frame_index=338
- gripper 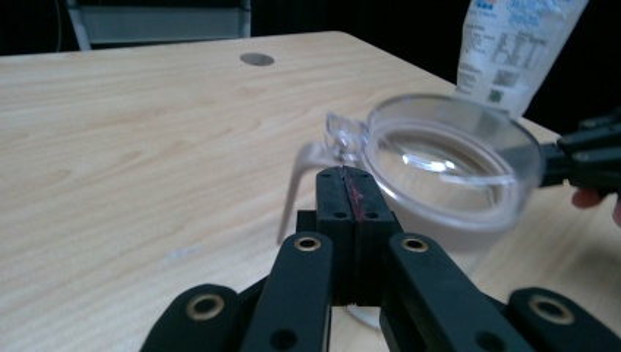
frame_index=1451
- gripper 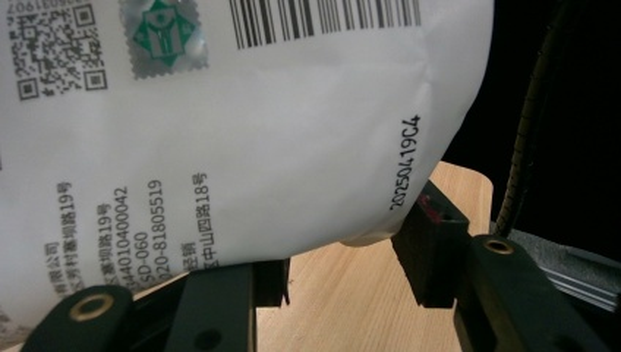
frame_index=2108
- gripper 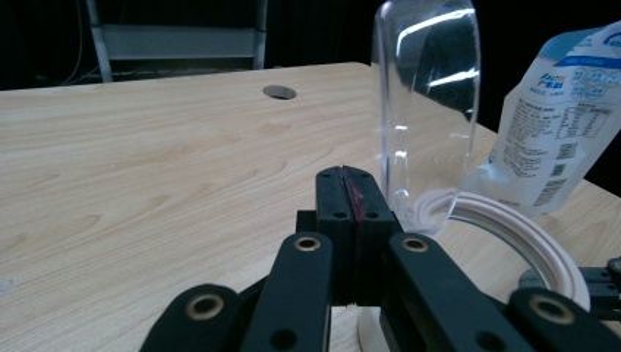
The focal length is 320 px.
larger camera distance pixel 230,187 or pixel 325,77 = pixel 325,77
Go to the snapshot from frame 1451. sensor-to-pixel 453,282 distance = 7 centimeters
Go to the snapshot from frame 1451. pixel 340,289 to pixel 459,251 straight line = 16 centimeters
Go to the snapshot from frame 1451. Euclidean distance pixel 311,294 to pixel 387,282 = 6 centimeters
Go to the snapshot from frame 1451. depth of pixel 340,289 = 22 centimeters
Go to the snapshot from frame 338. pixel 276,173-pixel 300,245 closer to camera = pixel 300,245
